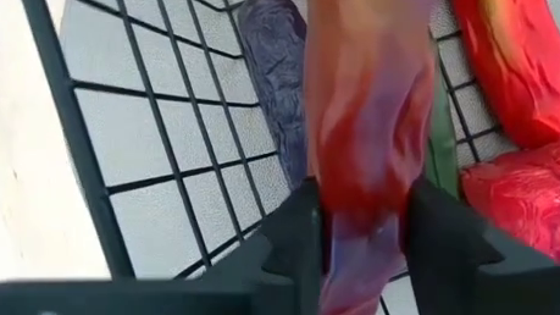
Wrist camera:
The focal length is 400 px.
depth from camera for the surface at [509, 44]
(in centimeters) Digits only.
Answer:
17.5
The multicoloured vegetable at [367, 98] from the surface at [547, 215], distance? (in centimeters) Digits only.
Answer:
10.2
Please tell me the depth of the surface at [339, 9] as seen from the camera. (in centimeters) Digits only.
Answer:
7.9
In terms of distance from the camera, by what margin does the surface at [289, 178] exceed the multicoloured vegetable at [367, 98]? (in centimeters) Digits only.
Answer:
10.7
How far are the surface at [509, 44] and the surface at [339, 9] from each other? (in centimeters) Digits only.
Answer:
13.8
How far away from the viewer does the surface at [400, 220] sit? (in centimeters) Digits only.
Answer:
9.7
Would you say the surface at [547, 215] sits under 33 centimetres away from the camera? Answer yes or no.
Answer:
Yes.
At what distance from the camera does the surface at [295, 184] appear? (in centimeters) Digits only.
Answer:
19.0
